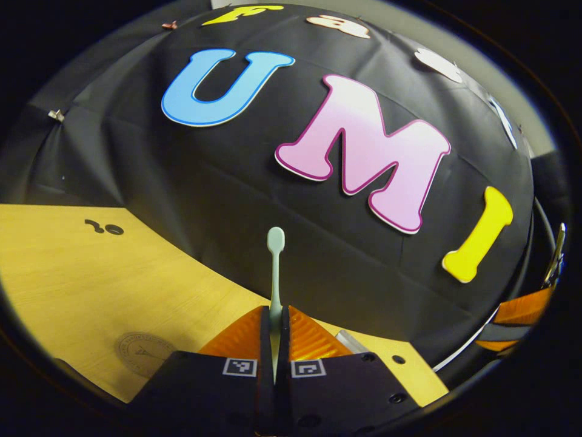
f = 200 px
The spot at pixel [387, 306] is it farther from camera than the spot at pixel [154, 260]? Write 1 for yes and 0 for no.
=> 1
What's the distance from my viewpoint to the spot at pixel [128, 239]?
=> About 35.1 centimetres
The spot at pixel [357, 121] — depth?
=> About 35.4 centimetres
